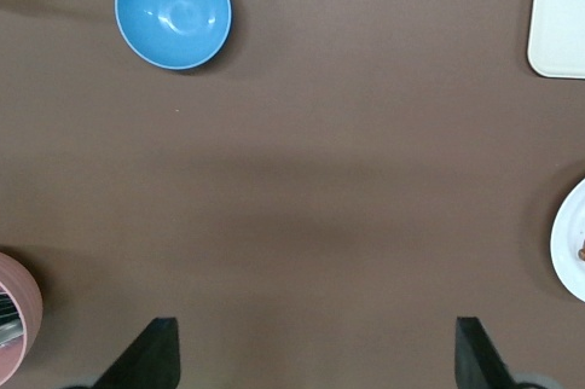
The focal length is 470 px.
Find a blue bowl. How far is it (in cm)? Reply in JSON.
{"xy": [173, 6], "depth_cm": 57.9}
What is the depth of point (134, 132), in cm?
62.3
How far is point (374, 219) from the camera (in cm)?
66.0
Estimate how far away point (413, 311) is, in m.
0.692
